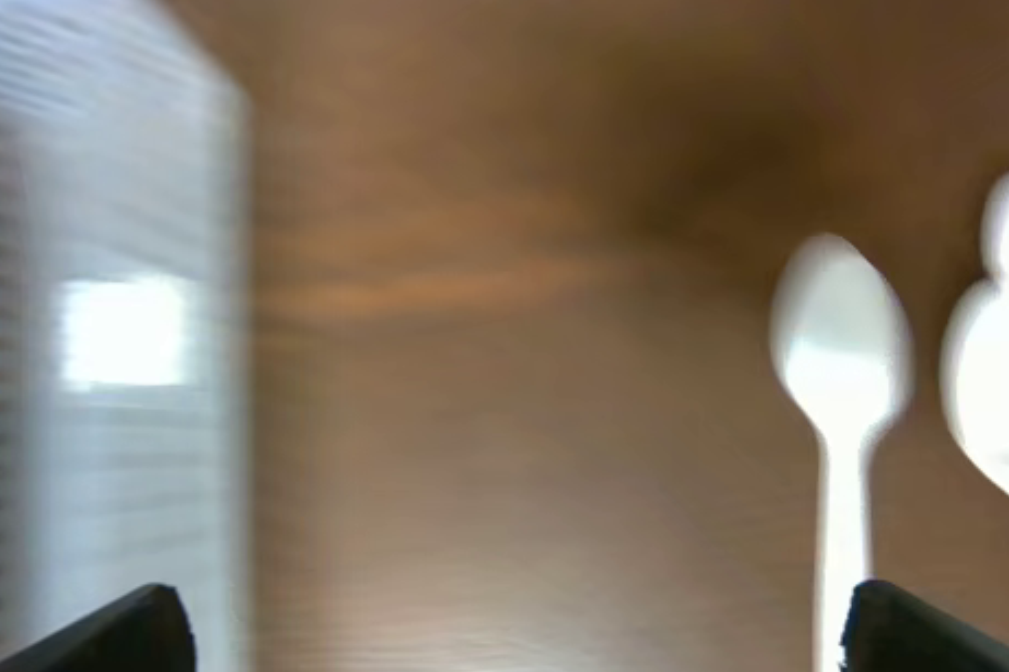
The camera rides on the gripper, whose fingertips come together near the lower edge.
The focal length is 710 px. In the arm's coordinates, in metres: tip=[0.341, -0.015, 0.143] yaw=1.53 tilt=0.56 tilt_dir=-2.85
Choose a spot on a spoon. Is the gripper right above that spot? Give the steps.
Spoon: at (839, 316)
Where the gripper would land: (593, 527)
Gap right in the picture: about 0.080 m
Gap up in the picture: about 0.070 m
Picture right, in the arm's axes = (cos(yaw), sin(yaw)) = (cos(1.53), sin(1.53)) = (0.041, 0.999)
Picture up, in the arm's axes = (-sin(yaw), cos(yaw)) = (-0.999, 0.041)
Move = gap right * picture right + gap up * picture up = 0.080 * (0.041, 0.999) + 0.070 * (-0.999, 0.041) = (-0.067, 0.083) m
Target = tip + move = (0.341, -0.015) + (-0.067, 0.083) = (0.274, 0.068) m
Length of the move = sqrt((-0.067)^2 + 0.083^2) = 0.107 m
Lined up (within 0.02 m)? 0.107 >= 0.02, so no
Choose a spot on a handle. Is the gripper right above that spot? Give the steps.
Handle: at (843, 530)
Where the gripper would land: (593, 527)
Gap right in the picture: about 0.080 m
Gap up in the picture: about 0.001 m
Picture right, in the arm's axes = (cos(yaw), sin(yaw)) = (cos(1.53), sin(1.53)) = (0.041, 0.999)
Picture up, in the arm's axes = (-sin(yaw), cos(yaw)) = (-0.999, 0.041)
Move = gap right * picture right + gap up * picture up = 0.080 * (0.041, 0.999) + 0.001 * (-0.999, 0.041) = (0.002, 0.080) m
Target = tip + move = (0.341, -0.015) + (0.002, 0.080) = (0.343, 0.065) m
Length of the move = sqrt(0.002^2 + 0.080^2) = 0.080 m
Lined up (within 0.02 m)? 0.080 >= 0.02, so no
